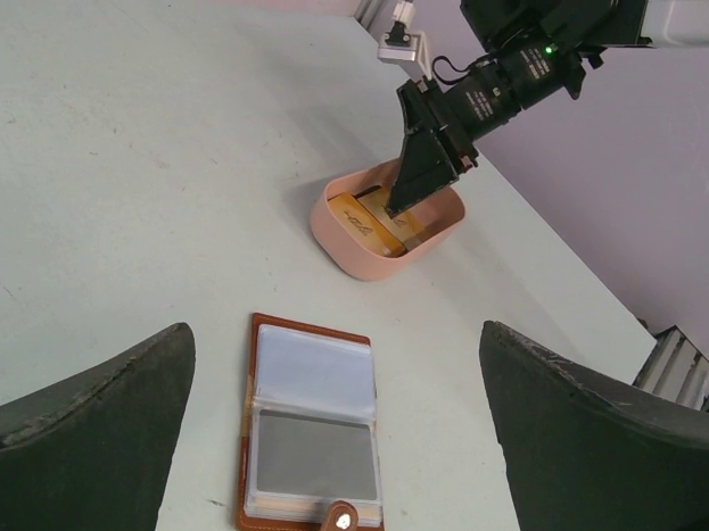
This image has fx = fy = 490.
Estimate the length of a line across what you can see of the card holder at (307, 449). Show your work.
Actual size: about 9.8 cm
Edges: (242, 423), (375, 430)
Size in pixels = sqrt((375 - 242)^2 + (430 - 423)^2) = 133 px
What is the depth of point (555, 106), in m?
0.725
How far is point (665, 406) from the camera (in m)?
0.084
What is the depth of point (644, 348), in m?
0.638
